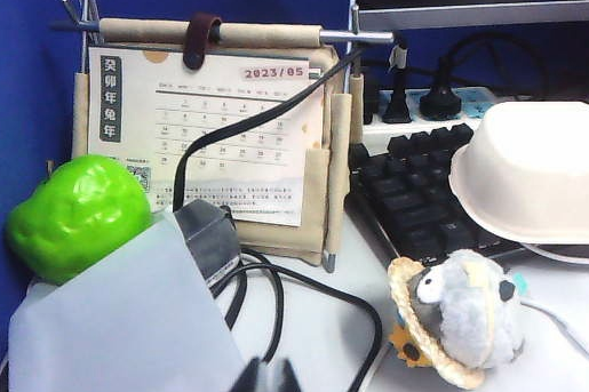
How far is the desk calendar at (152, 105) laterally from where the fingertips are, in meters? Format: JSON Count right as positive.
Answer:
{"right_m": -0.111}
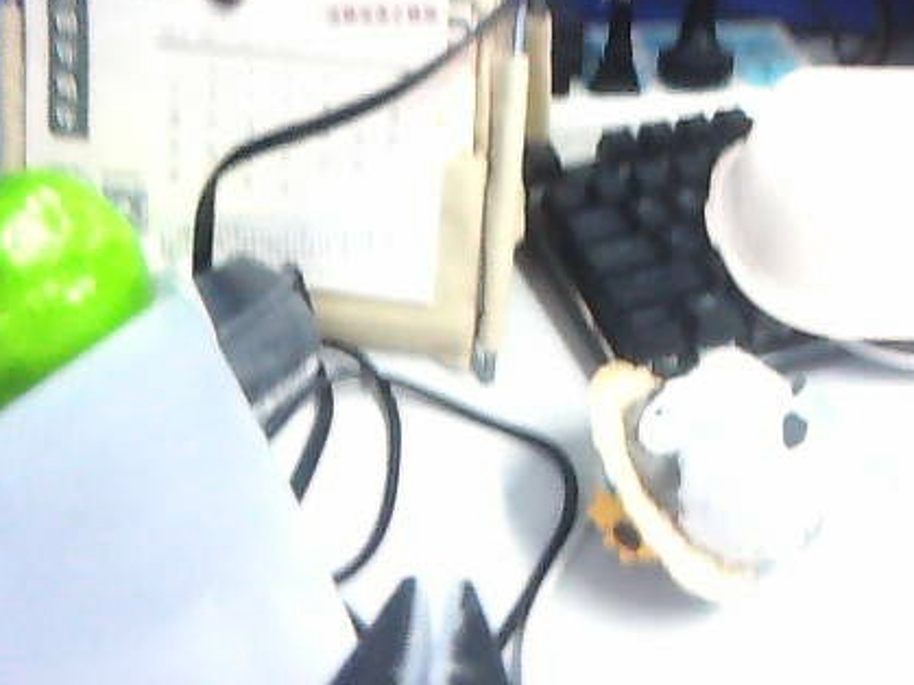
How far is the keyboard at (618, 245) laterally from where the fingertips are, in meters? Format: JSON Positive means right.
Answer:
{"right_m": 0.040}
